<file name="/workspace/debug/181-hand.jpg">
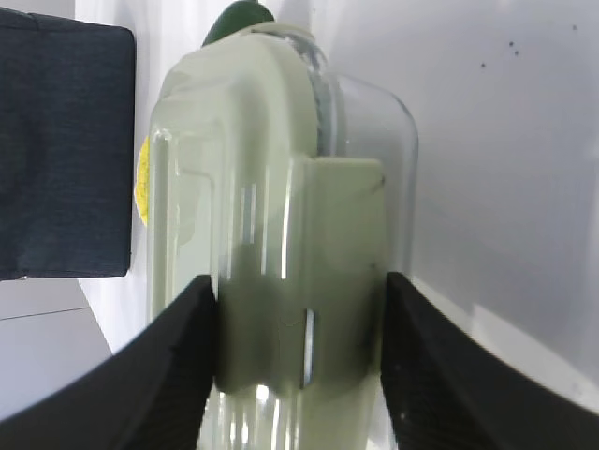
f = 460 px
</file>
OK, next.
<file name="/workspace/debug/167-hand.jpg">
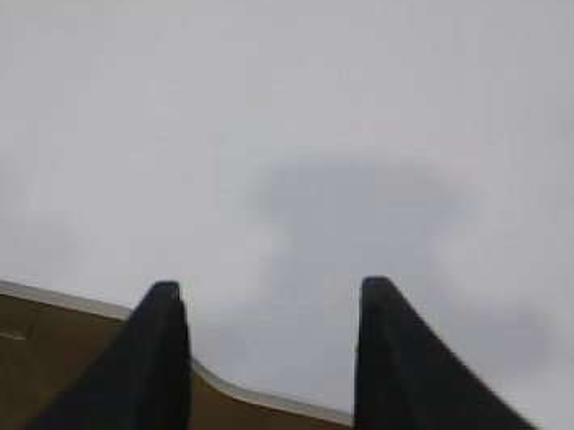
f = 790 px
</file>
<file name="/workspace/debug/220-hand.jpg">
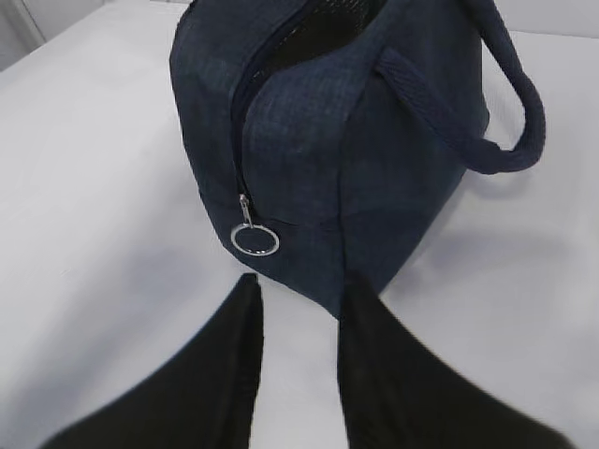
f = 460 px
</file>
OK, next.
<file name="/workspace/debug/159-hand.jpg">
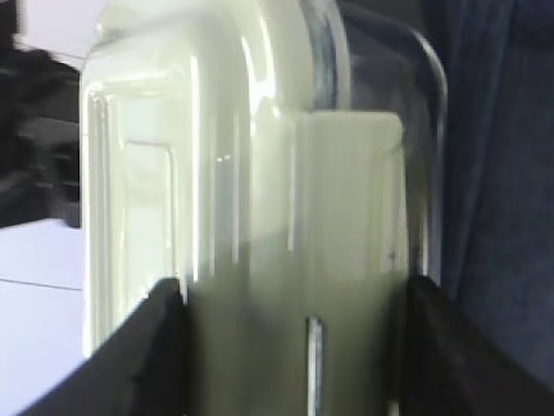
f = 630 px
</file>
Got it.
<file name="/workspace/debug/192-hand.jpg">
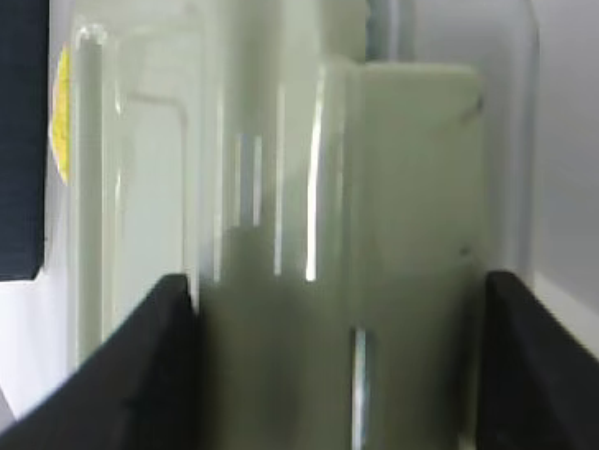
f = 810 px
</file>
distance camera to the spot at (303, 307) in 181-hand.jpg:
9.8 centimetres
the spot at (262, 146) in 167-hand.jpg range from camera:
41.7 centimetres
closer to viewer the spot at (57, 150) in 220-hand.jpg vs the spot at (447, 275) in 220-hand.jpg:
the spot at (447, 275) in 220-hand.jpg
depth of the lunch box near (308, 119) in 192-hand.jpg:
9.5 centimetres
